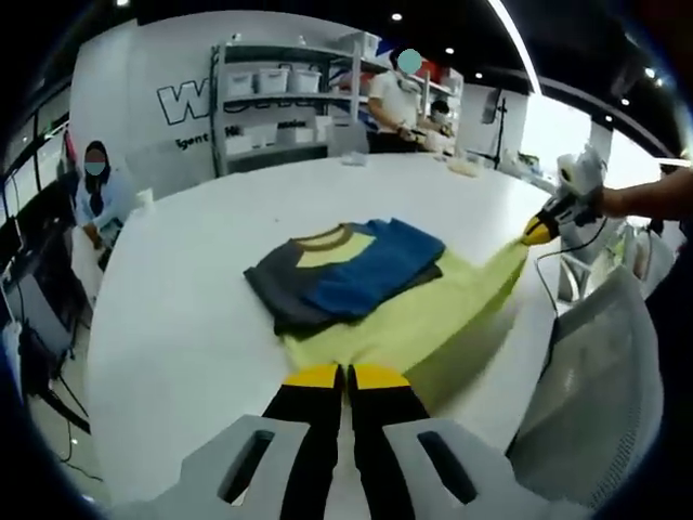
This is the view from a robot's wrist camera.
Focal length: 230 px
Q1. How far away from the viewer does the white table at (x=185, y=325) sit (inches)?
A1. 10.0 in

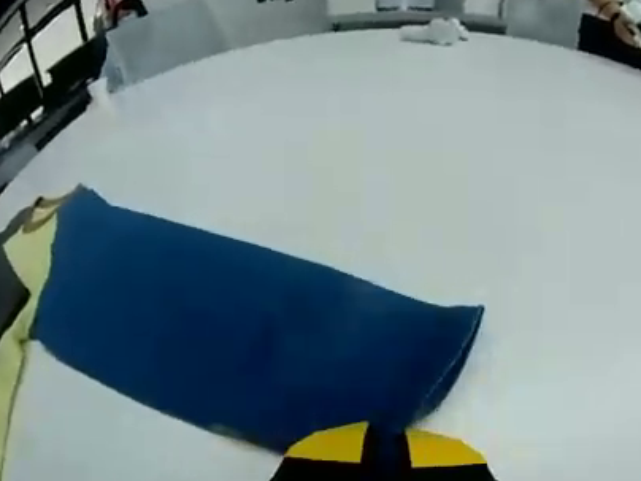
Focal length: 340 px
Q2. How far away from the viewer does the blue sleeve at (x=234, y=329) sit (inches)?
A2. 6.3 in

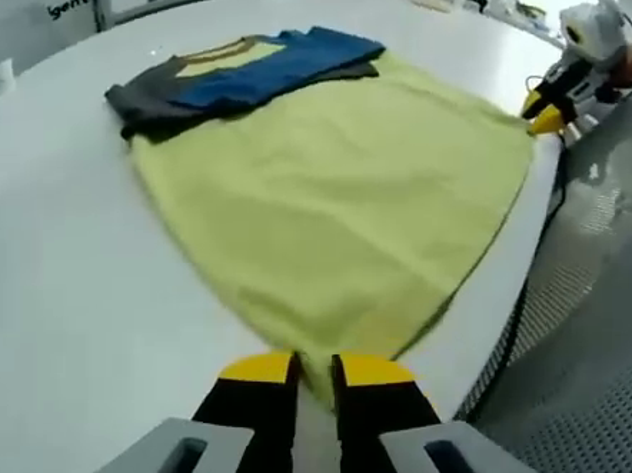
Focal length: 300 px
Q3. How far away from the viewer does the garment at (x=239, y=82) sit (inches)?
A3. 10.7 in

